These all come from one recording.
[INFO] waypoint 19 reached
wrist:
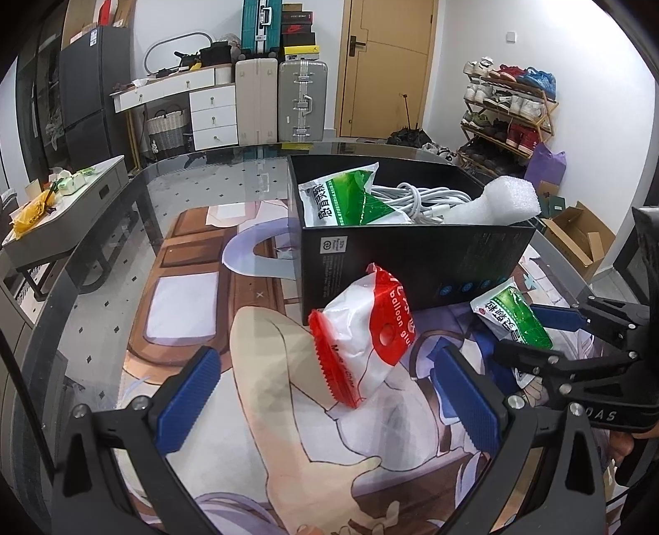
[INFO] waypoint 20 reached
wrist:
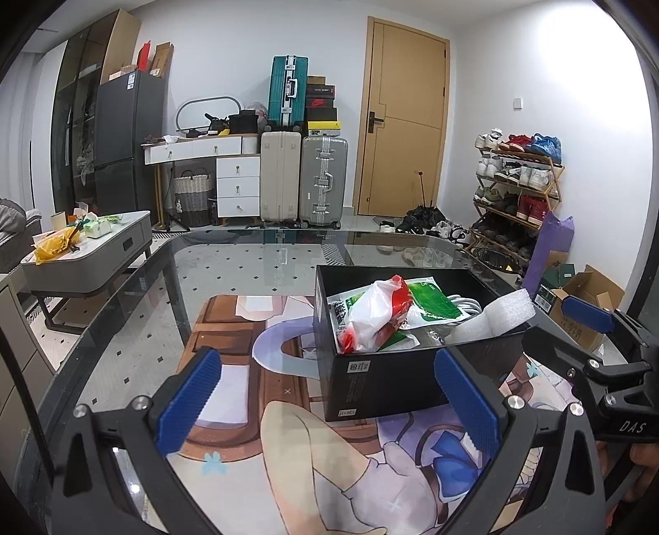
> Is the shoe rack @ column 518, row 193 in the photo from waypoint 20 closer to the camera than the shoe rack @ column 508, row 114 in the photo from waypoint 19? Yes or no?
No
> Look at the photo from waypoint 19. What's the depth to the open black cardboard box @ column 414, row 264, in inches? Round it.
6 in
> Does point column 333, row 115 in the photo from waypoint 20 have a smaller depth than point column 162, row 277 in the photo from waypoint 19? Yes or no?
No
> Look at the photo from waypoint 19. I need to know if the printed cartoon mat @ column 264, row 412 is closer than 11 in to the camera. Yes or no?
Yes
